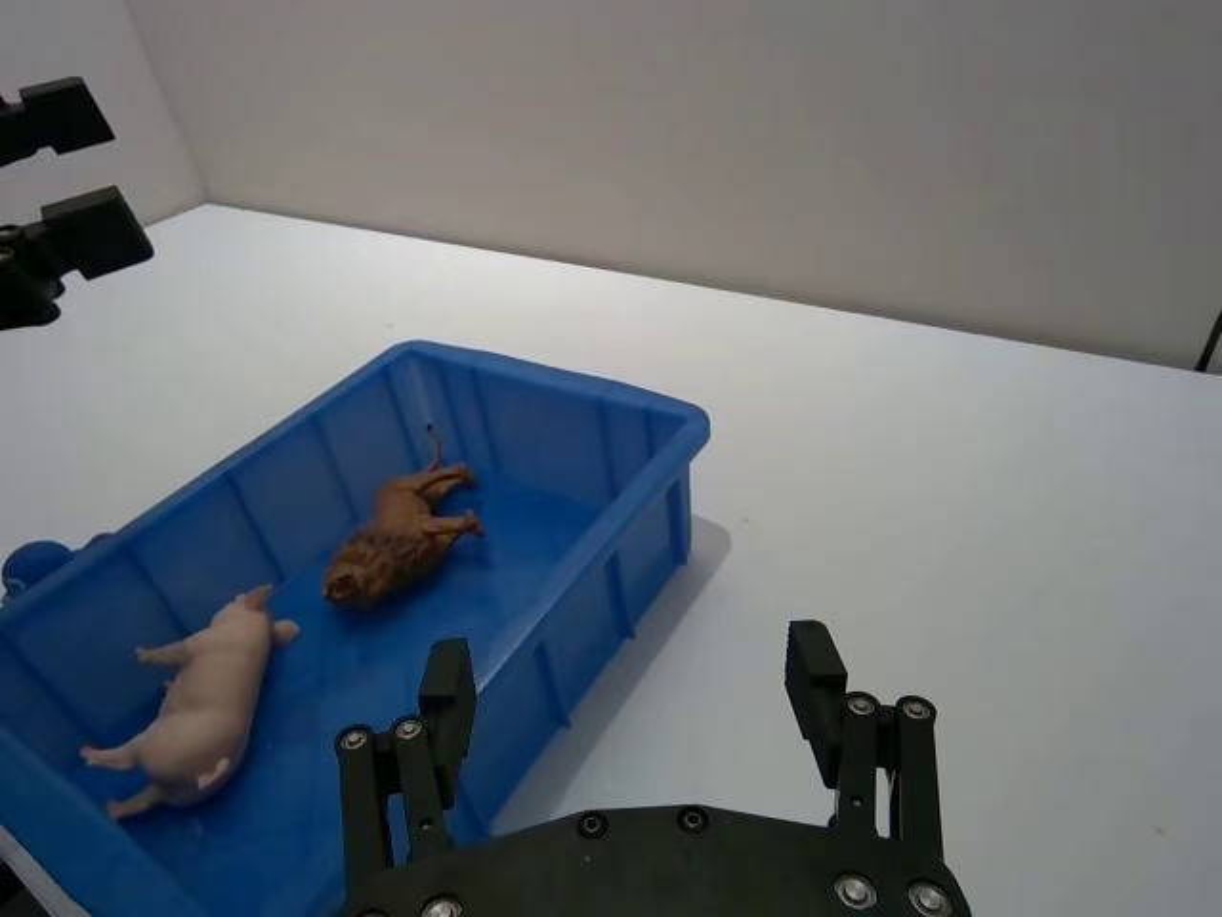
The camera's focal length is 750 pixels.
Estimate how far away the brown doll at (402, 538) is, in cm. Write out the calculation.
Real span ~ 3.9 cm
Edges: (374, 508), (430, 569)
Span in the image = sqrt((430 - 374)**2 + (569 - 508)**2) = 83 px
Distance = focal length * real span / span in the image = 750 * 3.9 / 83 = 35.2 cm
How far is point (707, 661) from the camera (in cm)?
29.7
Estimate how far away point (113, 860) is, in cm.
18.3
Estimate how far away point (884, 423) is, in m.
0.405
